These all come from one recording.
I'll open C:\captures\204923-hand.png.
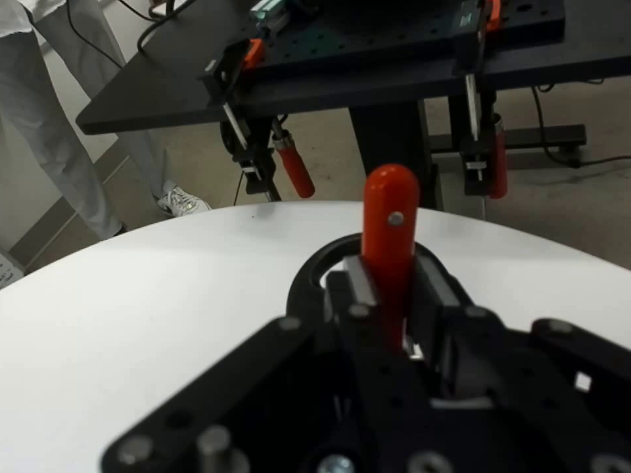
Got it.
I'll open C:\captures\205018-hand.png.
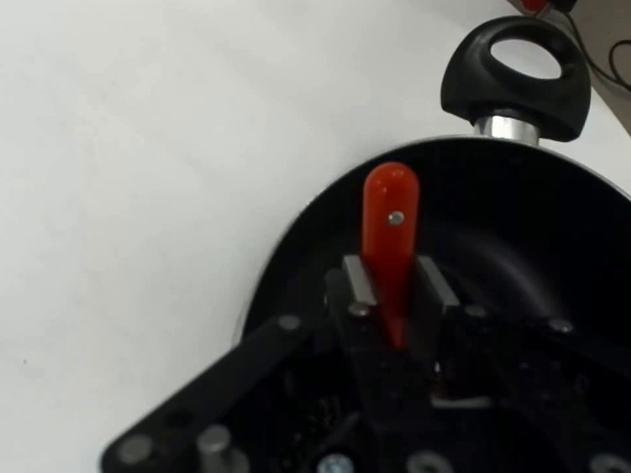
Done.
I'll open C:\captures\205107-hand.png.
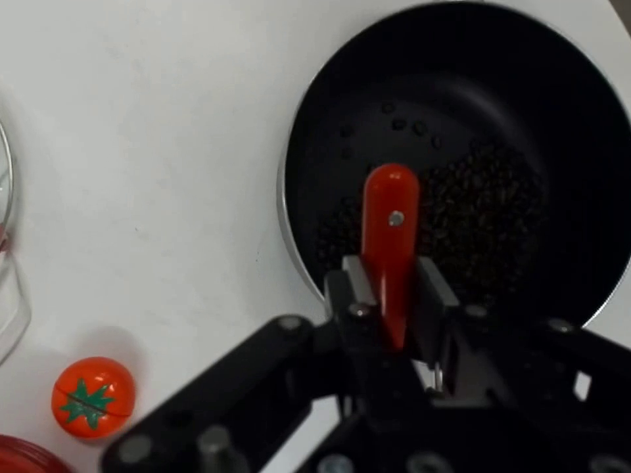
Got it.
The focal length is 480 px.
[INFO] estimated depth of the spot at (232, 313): 39.6 cm.
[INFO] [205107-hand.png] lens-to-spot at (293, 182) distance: 39.1 cm.
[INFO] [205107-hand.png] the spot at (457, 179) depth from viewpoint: 41.4 cm.
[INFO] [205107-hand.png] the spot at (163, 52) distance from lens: 39.9 cm.
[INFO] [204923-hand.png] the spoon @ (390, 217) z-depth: 15.3 cm.
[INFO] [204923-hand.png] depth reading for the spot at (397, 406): 8.9 cm.
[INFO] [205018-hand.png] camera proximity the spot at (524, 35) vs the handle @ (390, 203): The handle @ (390, 203).
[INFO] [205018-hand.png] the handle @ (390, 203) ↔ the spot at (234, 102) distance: 22.0 cm.
